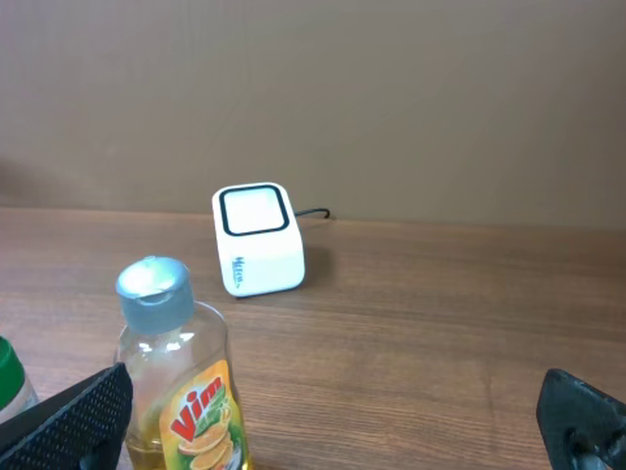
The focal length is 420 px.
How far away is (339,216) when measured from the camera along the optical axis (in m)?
0.645

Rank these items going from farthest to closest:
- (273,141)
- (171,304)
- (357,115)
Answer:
(273,141), (357,115), (171,304)

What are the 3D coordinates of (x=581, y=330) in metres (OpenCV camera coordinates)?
(0.254, 0.091, 0.386)

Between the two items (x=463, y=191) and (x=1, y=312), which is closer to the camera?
(x=1, y=312)

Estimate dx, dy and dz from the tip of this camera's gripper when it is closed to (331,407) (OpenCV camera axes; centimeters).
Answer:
(1.0, 9.8, 22.8)

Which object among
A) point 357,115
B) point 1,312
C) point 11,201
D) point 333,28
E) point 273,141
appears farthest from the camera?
point 11,201

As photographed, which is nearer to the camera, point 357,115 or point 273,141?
point 357,115

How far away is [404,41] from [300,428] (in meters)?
0.453

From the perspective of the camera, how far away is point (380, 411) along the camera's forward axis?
1.042ft

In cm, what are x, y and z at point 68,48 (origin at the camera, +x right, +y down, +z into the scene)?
(-34.6, -26.4, 61.2)

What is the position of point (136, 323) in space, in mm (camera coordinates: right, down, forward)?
(-82, 41, 201)

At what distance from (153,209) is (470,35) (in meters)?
0.535

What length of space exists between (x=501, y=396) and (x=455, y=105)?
36.7 centimetres

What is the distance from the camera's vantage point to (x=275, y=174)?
0.635 meters

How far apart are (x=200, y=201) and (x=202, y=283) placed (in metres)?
0.222

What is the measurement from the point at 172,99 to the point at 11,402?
458 millimetres

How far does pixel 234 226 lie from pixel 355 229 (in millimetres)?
205

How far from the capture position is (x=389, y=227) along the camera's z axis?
1.996ft

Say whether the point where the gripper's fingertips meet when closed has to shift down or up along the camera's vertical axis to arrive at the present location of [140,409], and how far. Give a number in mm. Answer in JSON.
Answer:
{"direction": "down", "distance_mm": 51}

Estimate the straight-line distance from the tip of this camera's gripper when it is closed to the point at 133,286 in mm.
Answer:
135

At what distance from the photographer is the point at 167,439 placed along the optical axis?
0.706ft

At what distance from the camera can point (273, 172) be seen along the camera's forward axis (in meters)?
0.635

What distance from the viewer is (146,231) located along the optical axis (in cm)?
63.3

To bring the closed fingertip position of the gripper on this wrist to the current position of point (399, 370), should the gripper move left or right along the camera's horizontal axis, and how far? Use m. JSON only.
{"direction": "right", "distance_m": 0.069}

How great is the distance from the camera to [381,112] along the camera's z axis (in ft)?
1.849

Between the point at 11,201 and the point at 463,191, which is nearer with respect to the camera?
the point at 463,191

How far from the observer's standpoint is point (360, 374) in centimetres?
35.3
